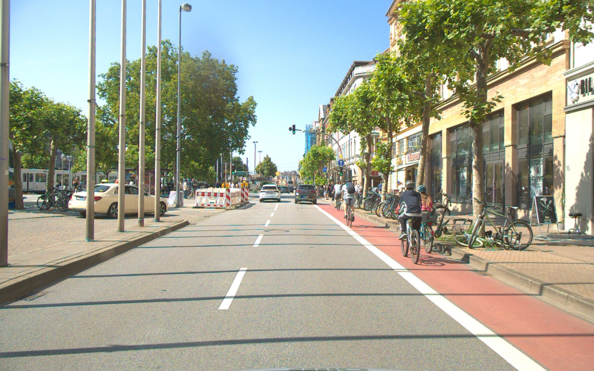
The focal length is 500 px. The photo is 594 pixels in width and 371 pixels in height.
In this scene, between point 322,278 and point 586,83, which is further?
point 586,83

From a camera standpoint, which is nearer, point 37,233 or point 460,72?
point 37,233

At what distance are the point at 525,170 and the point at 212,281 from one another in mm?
16792

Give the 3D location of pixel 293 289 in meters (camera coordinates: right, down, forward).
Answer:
(-0.13, 1.51, 7.38)

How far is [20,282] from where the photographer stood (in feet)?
23.1

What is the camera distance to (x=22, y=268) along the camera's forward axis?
26.2 feet

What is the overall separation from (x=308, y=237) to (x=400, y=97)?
21.4 feet

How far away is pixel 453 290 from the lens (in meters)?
7.54

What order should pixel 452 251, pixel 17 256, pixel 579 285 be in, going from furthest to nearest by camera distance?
pixel 452 251 > pixel 17 256 > pixel 579 285

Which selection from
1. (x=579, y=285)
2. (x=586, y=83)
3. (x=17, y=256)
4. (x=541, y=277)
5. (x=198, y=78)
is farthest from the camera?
(x=198, y=78)

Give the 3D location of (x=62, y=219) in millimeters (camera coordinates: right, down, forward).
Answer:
(-9737, 1434, 20370)

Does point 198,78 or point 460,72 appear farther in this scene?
point 198,78

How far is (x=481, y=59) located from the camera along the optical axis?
1319cm

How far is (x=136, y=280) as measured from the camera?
7962mm

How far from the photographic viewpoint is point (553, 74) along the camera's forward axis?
17691 millimetres

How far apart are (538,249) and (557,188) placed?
669 cm

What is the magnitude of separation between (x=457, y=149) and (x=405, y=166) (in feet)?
37.3

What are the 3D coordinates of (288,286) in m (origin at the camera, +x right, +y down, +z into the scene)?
(-0.20, 1.47, 7.42)

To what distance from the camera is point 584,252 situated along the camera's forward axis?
37.8 feet

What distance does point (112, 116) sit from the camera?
198 ft

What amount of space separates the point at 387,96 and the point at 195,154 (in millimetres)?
44248

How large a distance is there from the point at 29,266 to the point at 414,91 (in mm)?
14511

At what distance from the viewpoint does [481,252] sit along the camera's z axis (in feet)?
35.8
